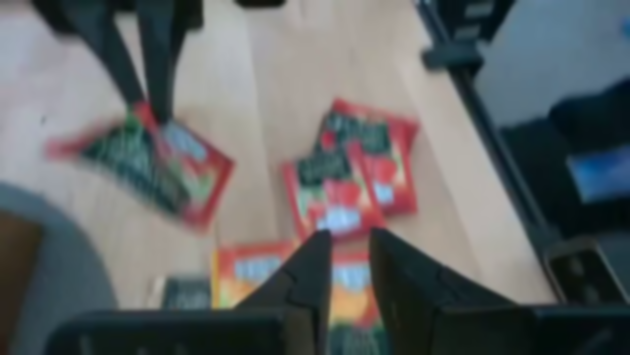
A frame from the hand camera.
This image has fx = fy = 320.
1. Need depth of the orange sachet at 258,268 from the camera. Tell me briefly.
That's 22.7 cm.
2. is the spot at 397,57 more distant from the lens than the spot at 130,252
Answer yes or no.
yes
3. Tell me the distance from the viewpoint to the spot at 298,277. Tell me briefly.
Depth: 7.0 cm.
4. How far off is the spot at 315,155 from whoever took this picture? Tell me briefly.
Somewhere near 25.7 cm.
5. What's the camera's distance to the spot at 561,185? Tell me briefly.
It's roughly 27.0 cm from the lens.
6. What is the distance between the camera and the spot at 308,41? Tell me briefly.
Roughly 33.0 cm.
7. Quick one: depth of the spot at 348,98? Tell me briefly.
It's 29.7 cm away.
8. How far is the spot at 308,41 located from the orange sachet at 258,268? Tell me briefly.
approx 23.3 cm
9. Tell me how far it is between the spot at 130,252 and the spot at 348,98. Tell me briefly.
Around 22.3 cm.
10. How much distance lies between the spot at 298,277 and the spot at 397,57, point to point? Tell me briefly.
approx 29.8 cm
